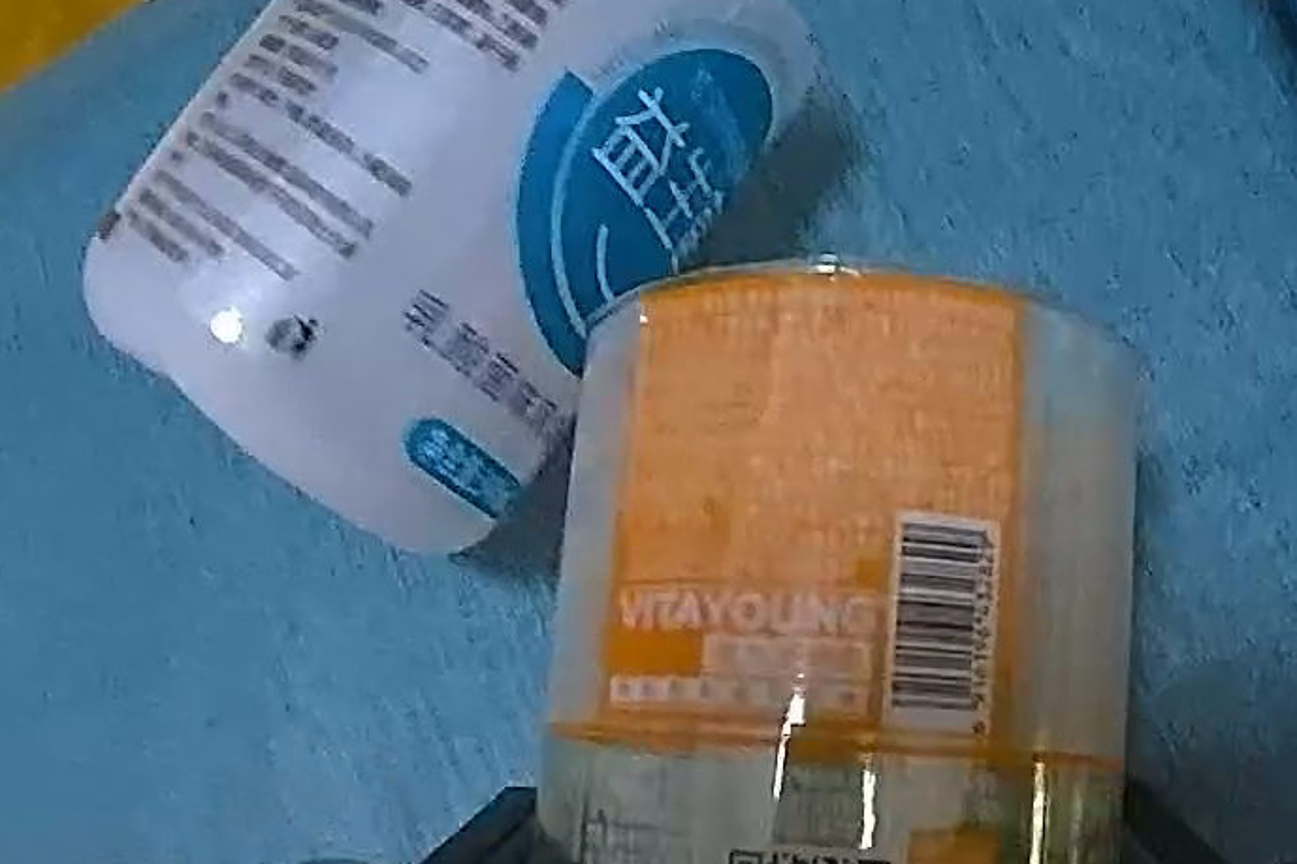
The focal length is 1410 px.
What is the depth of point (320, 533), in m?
0.186
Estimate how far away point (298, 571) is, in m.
0.185
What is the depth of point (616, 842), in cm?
11.6
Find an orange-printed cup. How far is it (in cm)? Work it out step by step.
Position in the image: (846, 571)
Endpoints: (550, 690), (1122, 739)
Span in pixels = sqrt((1122 - 550)^2 + (739 - 690)^2) = 574 px
Actual span: about 5.2 cm
Distance = focal length * actual span / span in pixels = 1410 * 5.2 / 574 = 12.8 cm
